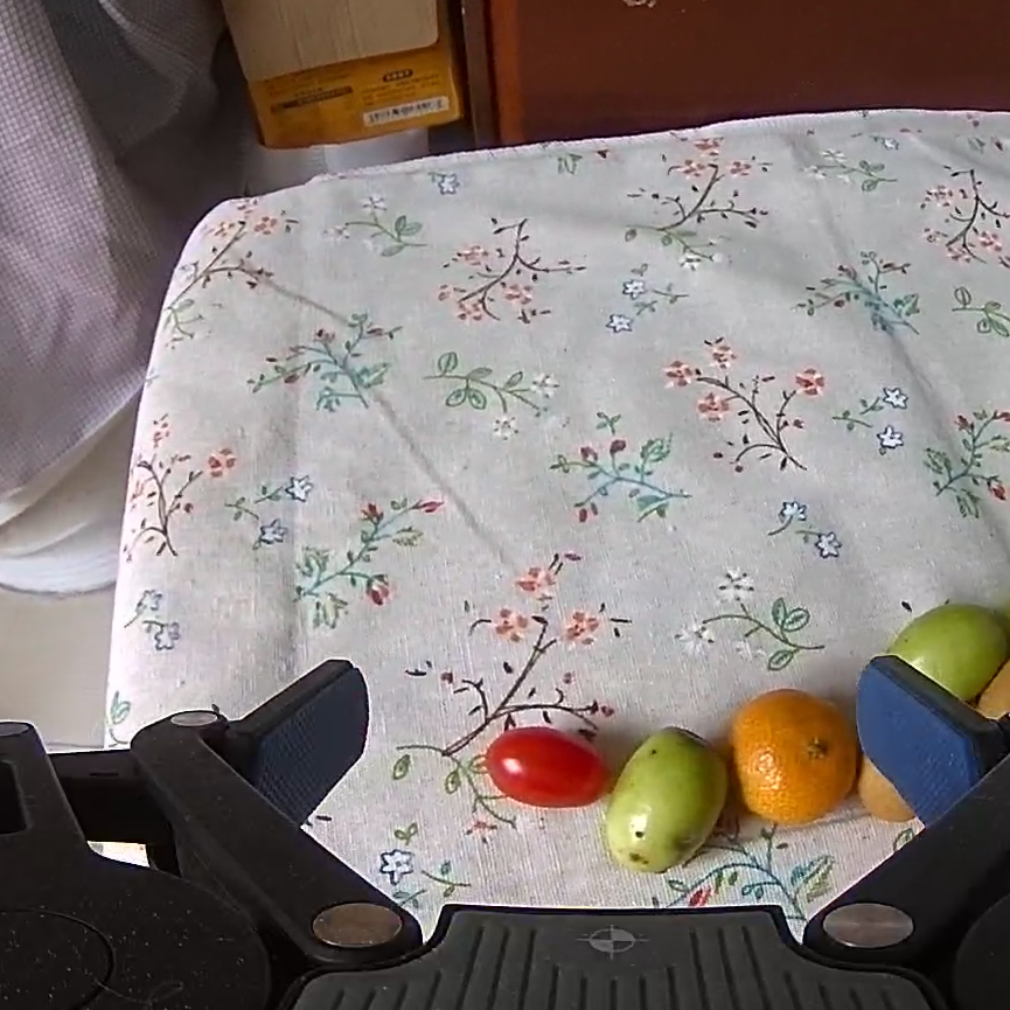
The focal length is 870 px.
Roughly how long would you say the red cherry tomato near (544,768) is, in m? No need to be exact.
0.03m
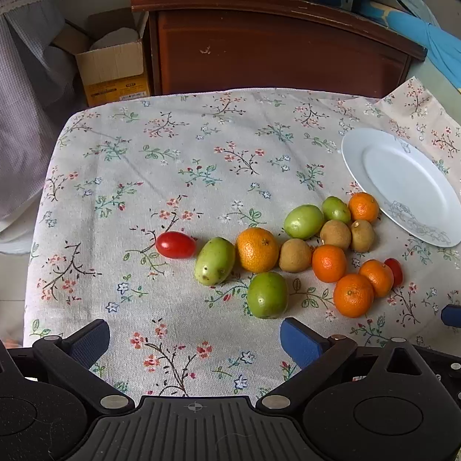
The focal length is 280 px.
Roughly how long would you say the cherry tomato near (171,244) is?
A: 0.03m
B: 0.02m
A
